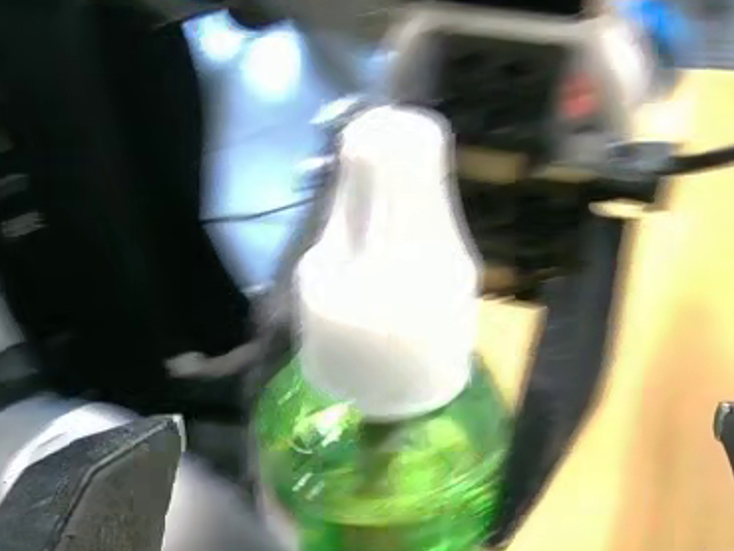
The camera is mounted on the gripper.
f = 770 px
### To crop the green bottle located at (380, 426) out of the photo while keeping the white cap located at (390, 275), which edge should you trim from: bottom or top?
bottom

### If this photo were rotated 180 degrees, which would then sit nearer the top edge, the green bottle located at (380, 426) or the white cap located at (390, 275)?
the green bottle

